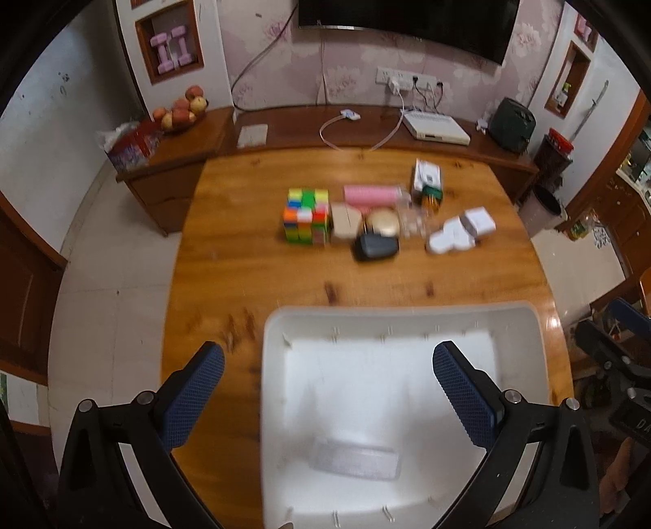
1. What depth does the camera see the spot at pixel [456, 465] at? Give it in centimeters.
21.3cm
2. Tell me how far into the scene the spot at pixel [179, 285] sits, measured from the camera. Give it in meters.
0.313m
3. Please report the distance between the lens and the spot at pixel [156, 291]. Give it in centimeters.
99.4cm
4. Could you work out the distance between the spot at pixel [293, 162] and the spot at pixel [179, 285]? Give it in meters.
0.295m
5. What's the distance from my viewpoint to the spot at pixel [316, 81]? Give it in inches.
38.1in
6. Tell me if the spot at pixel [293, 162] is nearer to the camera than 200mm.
nope
